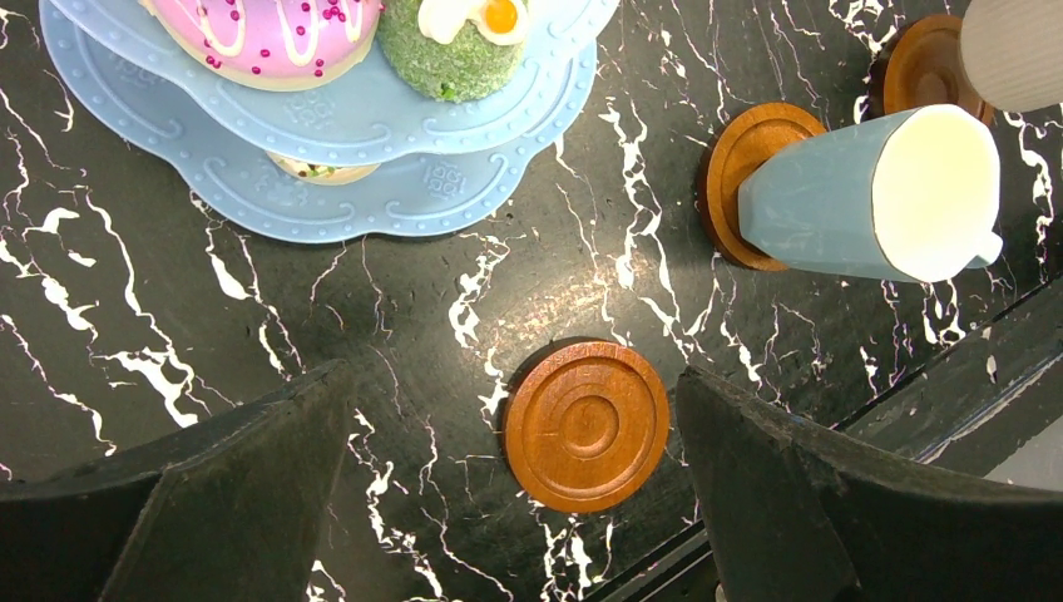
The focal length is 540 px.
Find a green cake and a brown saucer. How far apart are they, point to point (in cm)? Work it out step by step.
Green cake: at (455, 69), depth ~ 18.3 cm
Brown saucer: at (584, 427), depth ~ 34.1 cm
Gap across the image ~ 16.8 cm
Depth gap = 34.1 - 18.3 = 15.8 cm
Distance = sqrt(gap across the image**2 + depth gap**2) = sqrt(16.8**2 + 15.8**2) = 23.1 cm
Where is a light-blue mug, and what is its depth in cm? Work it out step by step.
Location: (869, 203)
Edge pixels: (867, 121), (872, 277)
Size in pixels = sqrt((872 - 867)**2 + (277 - 121)**2) = 156 px
Physical size ~ 7.6 cm
Depth = focal length * physical size / size in pixels = 540 * 7.6 / 156 = 26.3 cm
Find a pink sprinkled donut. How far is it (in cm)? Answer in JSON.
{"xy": [282, 44], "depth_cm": 15.5}
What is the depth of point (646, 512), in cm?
36.7
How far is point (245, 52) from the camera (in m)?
0.153
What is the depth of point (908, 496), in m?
0.061
